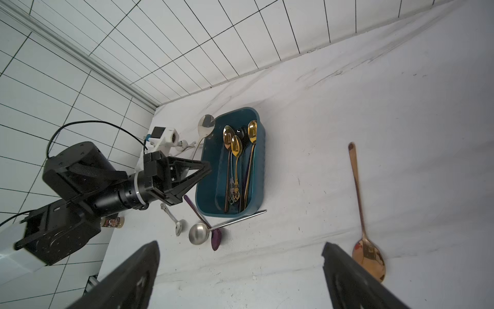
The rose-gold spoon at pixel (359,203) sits 28 centimeters from the gripper's fingertips.
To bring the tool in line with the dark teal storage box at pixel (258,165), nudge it right.
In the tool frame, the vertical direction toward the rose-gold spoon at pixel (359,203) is down.
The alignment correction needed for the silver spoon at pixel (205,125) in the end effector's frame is 9 centimeters left and 4 centimeters down.
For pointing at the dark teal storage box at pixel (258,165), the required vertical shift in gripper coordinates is down.
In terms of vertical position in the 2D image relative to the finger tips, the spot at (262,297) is further down.
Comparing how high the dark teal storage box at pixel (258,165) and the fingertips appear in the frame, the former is higher.
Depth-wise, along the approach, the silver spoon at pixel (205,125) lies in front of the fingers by 34 centimeters.
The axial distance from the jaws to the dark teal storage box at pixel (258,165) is 25 centimeters.
